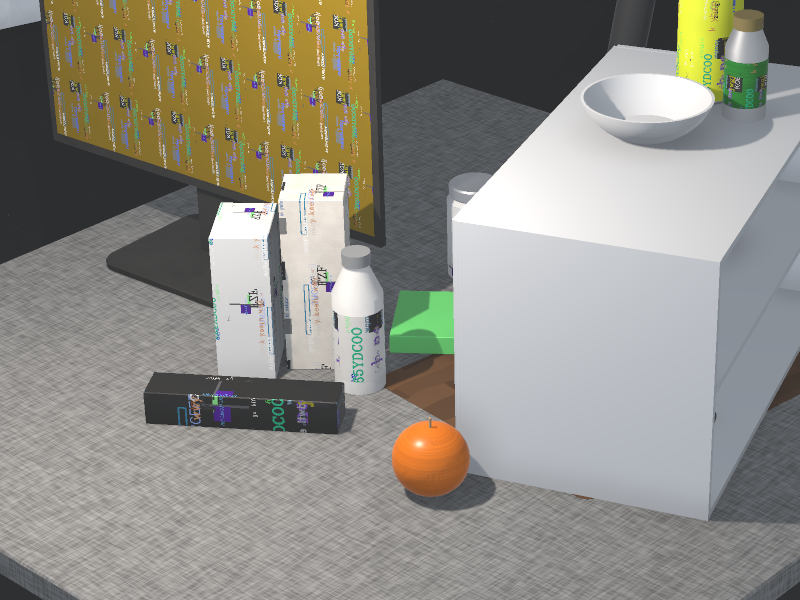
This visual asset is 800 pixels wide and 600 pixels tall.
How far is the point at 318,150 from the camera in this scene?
2376 millimetres

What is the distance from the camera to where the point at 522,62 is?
5.367 meters

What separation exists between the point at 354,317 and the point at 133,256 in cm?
42.7

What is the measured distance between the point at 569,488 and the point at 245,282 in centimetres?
41.1

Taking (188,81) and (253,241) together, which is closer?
(253,241)

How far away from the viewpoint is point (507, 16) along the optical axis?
222.92 inches

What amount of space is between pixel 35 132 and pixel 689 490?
3.248 m

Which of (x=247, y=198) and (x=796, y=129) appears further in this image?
(x=247, y=198)

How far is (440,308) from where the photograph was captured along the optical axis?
240.5cm

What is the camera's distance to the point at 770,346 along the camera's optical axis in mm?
2339

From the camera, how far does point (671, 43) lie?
5.458m

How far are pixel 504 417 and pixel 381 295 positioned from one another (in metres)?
0.228

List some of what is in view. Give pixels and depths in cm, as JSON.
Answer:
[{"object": "bowl", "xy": [647, 106], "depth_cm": 223.0}]

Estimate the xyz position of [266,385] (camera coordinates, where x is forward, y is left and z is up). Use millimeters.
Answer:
(2229, 136, -87)

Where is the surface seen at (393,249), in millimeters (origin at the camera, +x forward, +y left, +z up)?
(2590, 8, 60)

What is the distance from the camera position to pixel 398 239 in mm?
2614

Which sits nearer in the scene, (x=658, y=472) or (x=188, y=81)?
(x=658, y=472)

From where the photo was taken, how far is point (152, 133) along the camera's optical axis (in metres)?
2.541
